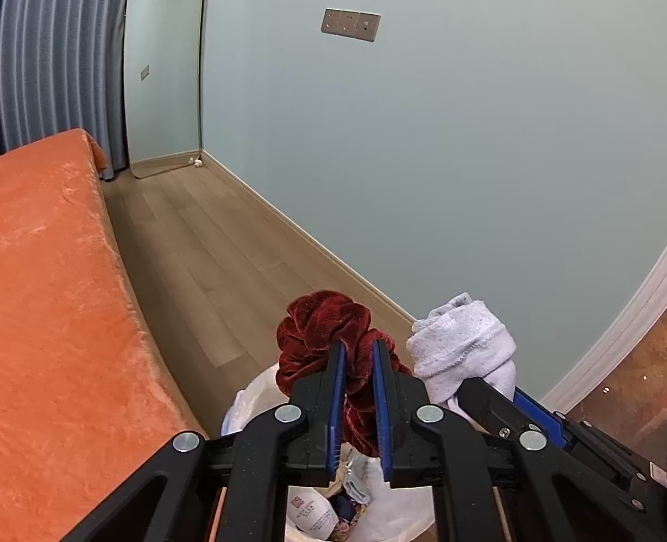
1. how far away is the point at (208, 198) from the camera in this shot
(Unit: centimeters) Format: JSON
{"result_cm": 165}
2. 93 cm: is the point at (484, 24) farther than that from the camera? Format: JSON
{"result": false}
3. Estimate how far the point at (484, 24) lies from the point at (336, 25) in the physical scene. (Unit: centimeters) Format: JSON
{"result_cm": 53}
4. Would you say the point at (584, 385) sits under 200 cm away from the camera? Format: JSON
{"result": true}
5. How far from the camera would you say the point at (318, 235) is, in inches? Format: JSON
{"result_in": 54}
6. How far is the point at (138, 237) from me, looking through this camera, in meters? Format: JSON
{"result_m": 1.32}
